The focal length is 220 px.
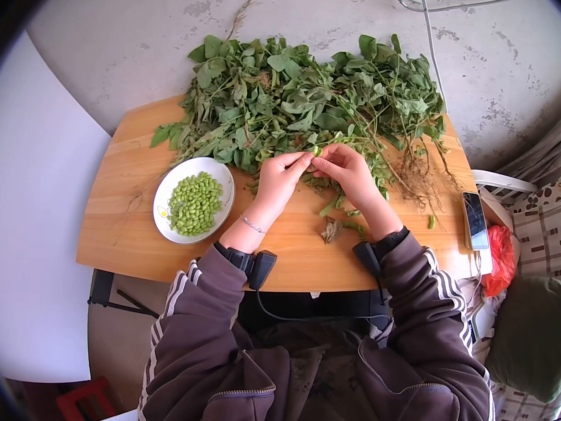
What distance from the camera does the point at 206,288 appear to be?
12.93 inches

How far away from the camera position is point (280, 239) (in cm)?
43.7

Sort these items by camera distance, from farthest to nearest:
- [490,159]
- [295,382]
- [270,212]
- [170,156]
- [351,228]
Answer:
[490,159]
[170,156]
[351,228]
[270,212]
[295,382]

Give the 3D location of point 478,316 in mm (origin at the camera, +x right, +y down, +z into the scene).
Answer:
(778, 415, 516)

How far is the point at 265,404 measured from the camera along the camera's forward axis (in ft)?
0.487

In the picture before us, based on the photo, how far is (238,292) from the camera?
1.155 ft

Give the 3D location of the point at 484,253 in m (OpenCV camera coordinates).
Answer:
(0.480, 0.096, 0.341)

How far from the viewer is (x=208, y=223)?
0.434 m

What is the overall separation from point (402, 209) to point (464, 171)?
0.883ft

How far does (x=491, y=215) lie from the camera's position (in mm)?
605

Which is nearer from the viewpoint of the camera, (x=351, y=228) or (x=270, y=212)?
(x=270, y=212)

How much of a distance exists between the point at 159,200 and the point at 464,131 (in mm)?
1140

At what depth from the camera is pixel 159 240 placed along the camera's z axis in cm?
43.7

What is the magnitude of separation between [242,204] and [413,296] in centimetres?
38.1

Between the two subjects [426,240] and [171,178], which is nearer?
[426,240]

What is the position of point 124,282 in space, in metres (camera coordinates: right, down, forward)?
(-1.044, 0.449, 1.116)

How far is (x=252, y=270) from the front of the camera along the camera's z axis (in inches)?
14.40

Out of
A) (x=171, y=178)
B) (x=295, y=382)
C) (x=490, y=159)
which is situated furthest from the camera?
(x=490, y=159)

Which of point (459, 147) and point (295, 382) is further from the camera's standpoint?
point (459, 147)

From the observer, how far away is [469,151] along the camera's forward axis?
30.44 inches

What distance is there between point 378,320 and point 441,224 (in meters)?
0.287

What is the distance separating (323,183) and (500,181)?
799 millimetres

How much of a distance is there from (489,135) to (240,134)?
107.9 cm
